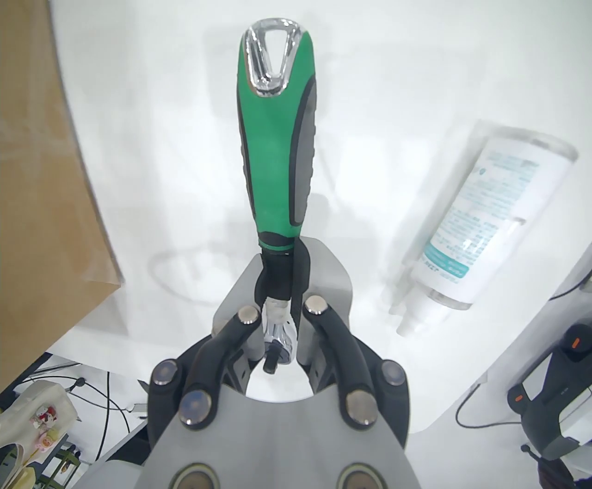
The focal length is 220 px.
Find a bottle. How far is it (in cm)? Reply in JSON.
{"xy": [519, 168], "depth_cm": 9.3}
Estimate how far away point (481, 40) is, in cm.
9.6
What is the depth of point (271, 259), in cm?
11.0
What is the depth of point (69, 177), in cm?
14.1
